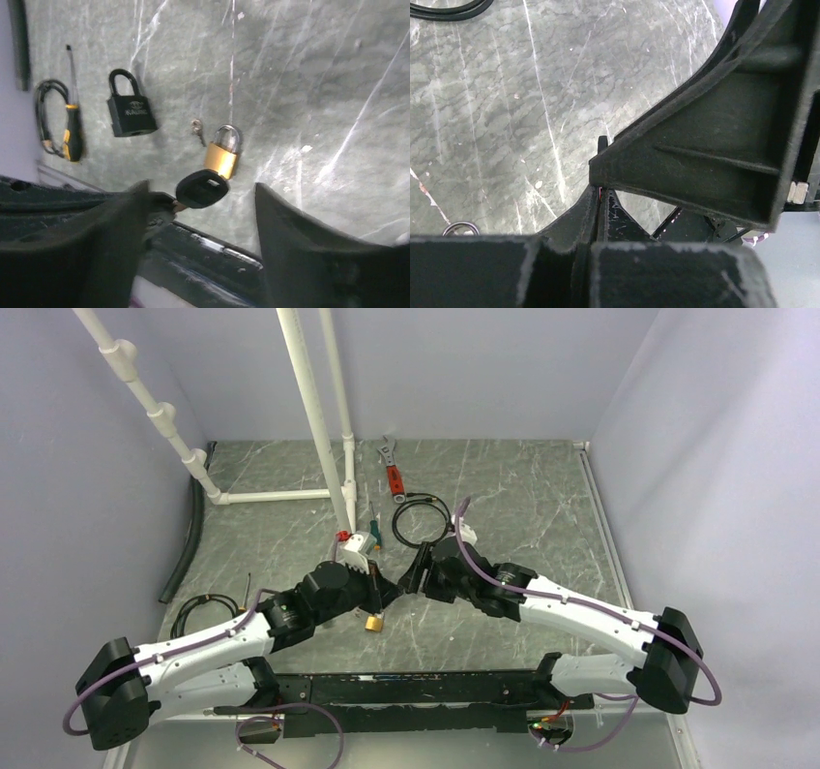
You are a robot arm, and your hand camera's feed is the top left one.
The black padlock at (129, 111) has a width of 5 centimeters.
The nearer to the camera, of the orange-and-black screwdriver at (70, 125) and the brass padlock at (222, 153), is the brass padlock.
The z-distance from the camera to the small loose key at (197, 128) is 33 centimeters.
